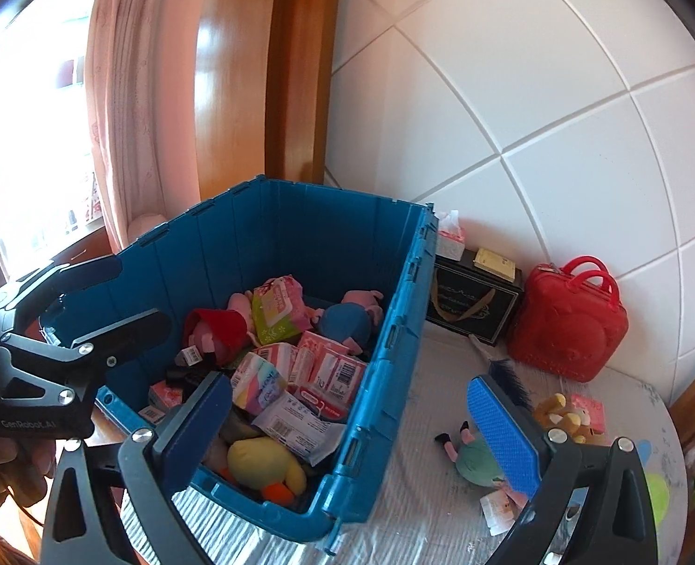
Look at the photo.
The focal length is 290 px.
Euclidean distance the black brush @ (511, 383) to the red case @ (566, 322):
181 mm.
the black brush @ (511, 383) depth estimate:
511 mm.
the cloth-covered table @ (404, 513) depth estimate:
329 mm.
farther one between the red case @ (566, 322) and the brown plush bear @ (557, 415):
The red case.
